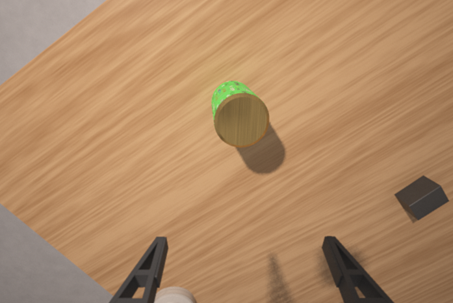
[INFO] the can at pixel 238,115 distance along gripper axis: 7.1in.
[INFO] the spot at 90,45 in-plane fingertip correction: 8.0in left, 2.1in up.
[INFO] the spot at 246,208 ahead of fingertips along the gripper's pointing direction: 10.5in.
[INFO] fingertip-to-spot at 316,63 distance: 13.6in.
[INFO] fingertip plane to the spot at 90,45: 11.7in.
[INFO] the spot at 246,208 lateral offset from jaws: 1.1in right.
